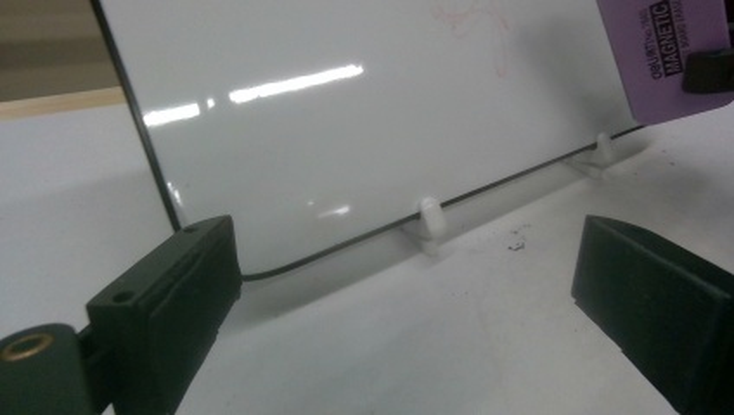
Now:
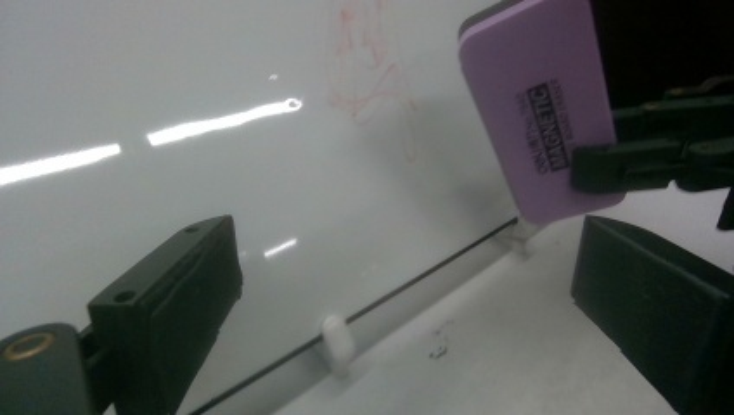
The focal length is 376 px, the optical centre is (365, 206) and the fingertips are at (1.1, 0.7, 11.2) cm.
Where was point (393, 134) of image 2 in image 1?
[487, 48]
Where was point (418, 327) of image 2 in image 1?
[498, 226]
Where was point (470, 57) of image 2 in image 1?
out of view
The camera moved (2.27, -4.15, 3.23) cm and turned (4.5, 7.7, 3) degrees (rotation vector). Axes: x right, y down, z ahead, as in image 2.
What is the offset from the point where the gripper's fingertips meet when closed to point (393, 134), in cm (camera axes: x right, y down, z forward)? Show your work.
In image 1: (487, 48)
Lens distortion: small
Corrected for the turn = (487, 48) rotated by (-4.5, -7.7, -3) degrees = (423, 82)
Shift in y = 82 - 134 = -52 px
Pixels from centre = 82 - 206 = -124 px
Depth = (focal length × move down - pixels from centre × move ahead) / shift = (376 × (-4.15) - (-124) × 3.23) / (-52) = (-1560.4 - (-400.52)) / (-52) = -1159.88 / (-52) = 22.3 cm
Right of the camera = (x - centre x) × depth / focal length = (393 - 365) × 22.3 / 376 = 1.7 cm
Down from the camera = (y - centre y) × depth / focal length = (134 - 206) × 22.3 / 376 = -4.3 cm
From the fingertips = (right, down, depth) - fingertips = (1.7, -4.3, 22.3) - (1.1, 0.7, 11.2) = (0.6, -5.0, 11.1) cm
Between the fingers? no
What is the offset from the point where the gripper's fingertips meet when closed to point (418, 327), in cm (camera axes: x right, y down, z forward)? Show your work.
In image 1: (498, 226)
Lens distortion: small
Corrected for the turn = (498, 226) rotated by (-4.5, -7.7, -3) degrees = (446, 249)
Shift in y = 249 - 327 = -78 px
Pixels from centre = 249 - 206 = 43 px
Depth = (focal length × move down - pixels from centre × move ahead) / shift = (376 × (-4.15) - 43 × 3.23) / (-78) = (-1560.4 - 138.89) / (-78) = -1699.29 / (-78) = 21.8 cm
Right of the camera = (x - centre x) × depth / focal length = (418 - 365) × 21.8 / 376 = 3.1 cm
Down from the camera = (y - centre y) × depth / focal length = (327 - 206) × 21.8 / 376 = 7.0 cm
From the fingertips = (right, down, depth) - fingertips = (3.1, 7.0, 21.8) - (1.1, 0.7, 11.2) = (2.0, 6.3, 10.6) cm
Between the fingers? no
